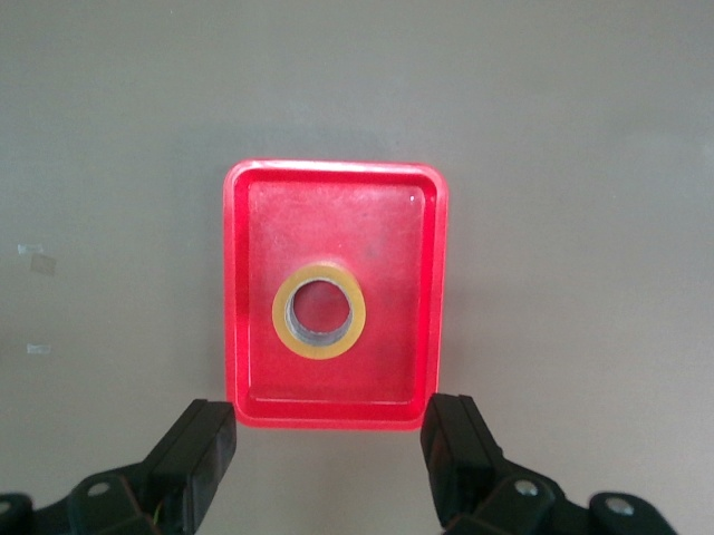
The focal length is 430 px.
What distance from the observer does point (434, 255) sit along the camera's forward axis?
1.703 feet

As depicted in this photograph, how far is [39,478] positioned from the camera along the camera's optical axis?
586 millimetres

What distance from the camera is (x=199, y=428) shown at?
0.154 metres

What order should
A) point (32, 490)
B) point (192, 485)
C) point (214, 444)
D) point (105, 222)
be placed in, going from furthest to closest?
point (32, 490) → point (105, 222) → point (214, 444) → point (192, 485)

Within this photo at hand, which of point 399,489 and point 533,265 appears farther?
point 399,489

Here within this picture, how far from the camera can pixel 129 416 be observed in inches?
22.60

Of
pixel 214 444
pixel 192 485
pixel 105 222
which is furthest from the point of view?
pixel 105 222

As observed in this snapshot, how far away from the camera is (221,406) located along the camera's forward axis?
0.171 metres

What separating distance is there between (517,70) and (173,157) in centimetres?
43.2

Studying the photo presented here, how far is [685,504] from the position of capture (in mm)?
595

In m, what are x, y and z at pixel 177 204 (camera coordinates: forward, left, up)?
(0.537, 0.227, 0.081)

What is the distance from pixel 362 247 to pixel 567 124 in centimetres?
29.4

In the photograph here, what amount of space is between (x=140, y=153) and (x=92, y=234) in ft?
0.397

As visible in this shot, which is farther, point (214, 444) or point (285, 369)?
point (285, 369)

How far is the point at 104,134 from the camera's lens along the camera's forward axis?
52.5 centimetres

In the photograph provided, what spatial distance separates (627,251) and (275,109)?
18.80 inches

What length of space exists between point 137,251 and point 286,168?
8.68 inches

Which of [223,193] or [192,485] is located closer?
[192,485]

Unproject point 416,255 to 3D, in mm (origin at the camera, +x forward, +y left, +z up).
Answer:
(546, -72, 17)

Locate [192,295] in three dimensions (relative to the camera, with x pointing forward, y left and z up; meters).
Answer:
(0.553, 0.215, -0.034)

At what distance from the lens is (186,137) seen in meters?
0.526

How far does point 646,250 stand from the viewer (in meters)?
0.547

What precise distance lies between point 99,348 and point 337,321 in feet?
1.031
